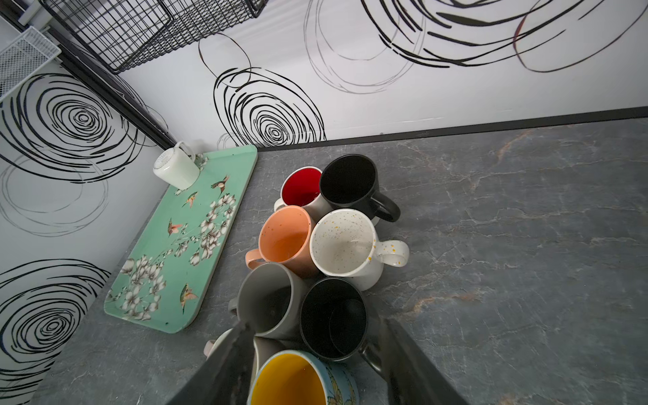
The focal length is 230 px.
the handle at pixel column 388, row 211 z distance from camera	30.4 centimeters
left/right shift for the handle at pixel column 388, row 211	9.9 centimeters to the right
